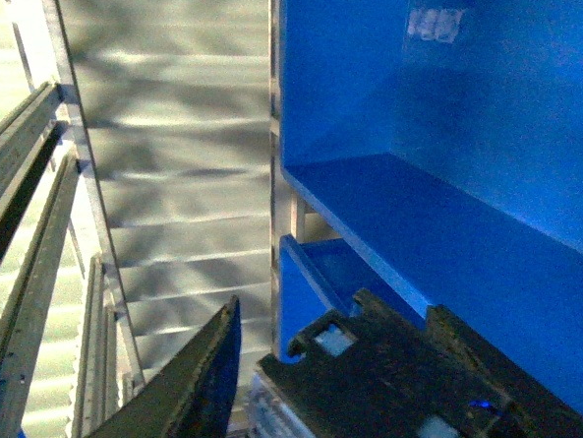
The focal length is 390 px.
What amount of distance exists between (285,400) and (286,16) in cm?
49.1

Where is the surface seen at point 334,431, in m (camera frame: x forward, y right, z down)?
(0.065, 0.007, 0.036)

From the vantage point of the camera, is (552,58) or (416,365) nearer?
(416,365)

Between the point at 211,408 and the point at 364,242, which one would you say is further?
the point at 364,242

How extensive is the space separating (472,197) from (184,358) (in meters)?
0.454

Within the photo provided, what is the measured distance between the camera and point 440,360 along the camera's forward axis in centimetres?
7.5

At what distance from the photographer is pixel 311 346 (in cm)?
7.9

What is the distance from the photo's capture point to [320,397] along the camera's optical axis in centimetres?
7.0

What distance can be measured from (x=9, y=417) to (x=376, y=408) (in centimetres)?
46.7

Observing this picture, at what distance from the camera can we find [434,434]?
66 mm

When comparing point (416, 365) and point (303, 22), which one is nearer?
point (416, 365)

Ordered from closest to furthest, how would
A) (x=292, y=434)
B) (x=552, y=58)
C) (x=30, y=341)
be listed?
(x=292, y=434)
(x=552, y=58)
(x=30, y=341)

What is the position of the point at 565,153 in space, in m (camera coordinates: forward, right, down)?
(0.350, 0.250, -0.060)

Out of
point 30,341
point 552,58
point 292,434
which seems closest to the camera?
point 292,434

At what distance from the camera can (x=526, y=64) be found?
1.246ft

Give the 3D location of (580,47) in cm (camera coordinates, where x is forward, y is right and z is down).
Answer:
(33.0, 24.7, -14.6)

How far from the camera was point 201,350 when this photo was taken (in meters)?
0.075

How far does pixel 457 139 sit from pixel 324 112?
178 millimetres

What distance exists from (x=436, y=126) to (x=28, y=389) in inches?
23.07

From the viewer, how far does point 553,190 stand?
0.364m

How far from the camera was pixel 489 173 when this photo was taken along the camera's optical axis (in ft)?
1.429

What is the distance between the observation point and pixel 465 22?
1.455 ft
